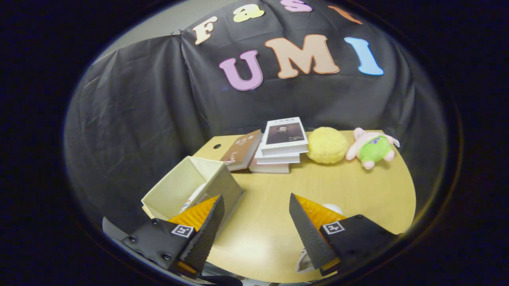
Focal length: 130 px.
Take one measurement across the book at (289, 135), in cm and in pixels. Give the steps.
Physical size ≈ 16.4 cm
Edges: (263, 138), (305, 134)
Apparent size = √((305 − 263)² + (138 − 134)²) = 42 px
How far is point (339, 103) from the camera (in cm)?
61.0
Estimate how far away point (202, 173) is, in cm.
45.3
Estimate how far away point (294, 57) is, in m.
0.548
